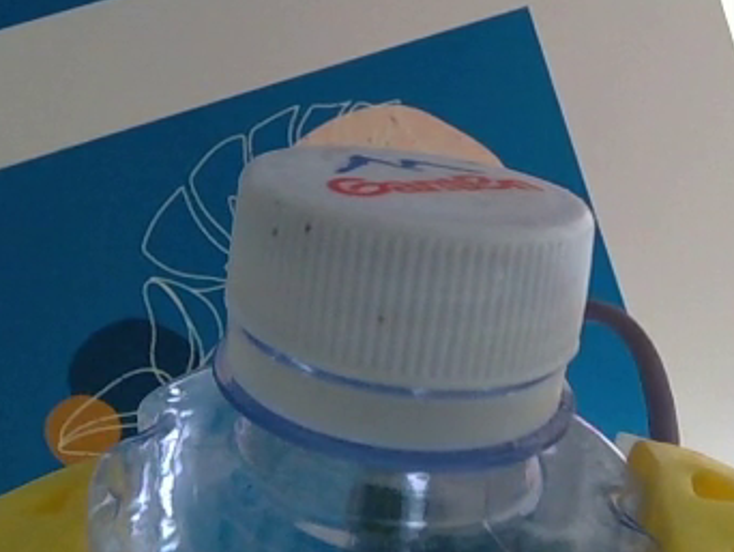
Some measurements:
**What's the distance between the spot at pixel 464,215 and the spot at pixel 114,228? I need it in cm.**
Approximately 66.8 centimeters.

**What's the z-distance of the spot at pixel 359,374 from the camera? I need it in cm.**
That's 7.5 centimeters.

**Judging from the image, how far is the spot at pixel 359,374 from the spot at pixel 235,181? I need it in cm.**
Roughly 65.7 centimeters.

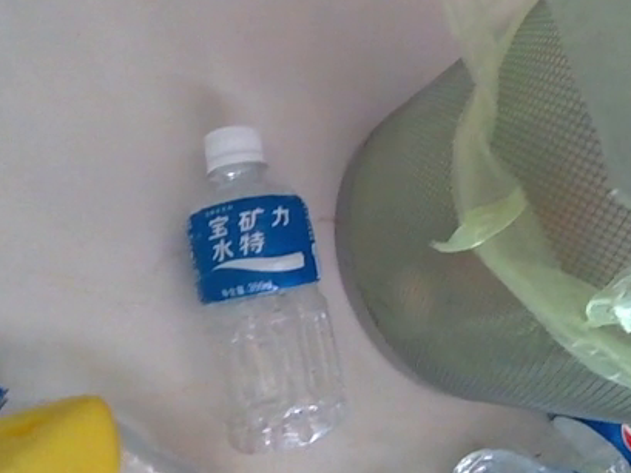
**What's the distance between the spot at pixel 165,73 and the spot at pixel 164,196? I need it in cm.**
Approximately 7.4 centimeters.

**What's the z-distance of the spot at pixel 165,73 from the camera? I need it in cm.**
That's 35.7 centimeters.

**Judging from the image, how far is the spot at pixel 560,208 from the spot at pixel 76,321? I need it in cm.**
Roughly 23.7 centimeters.

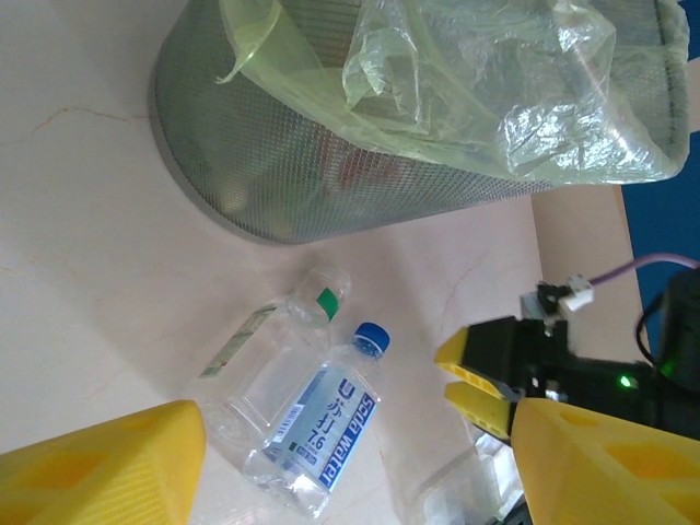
**What's the distance between the spot at pixel 607,203 and the spot at pixel 371,89? I need it in cm.**
Approximately 70.5 centimeters.

**What's the z-distance of the spot at pixel 118,465 from the camera? I need it in cm.**
That's 6.5 centimeters.

**Judging from the image, how far is the spot at pixel 629,118 from the spot at pixel 545,493? I need it in cm.**
Roughly 12.7 centimeters.

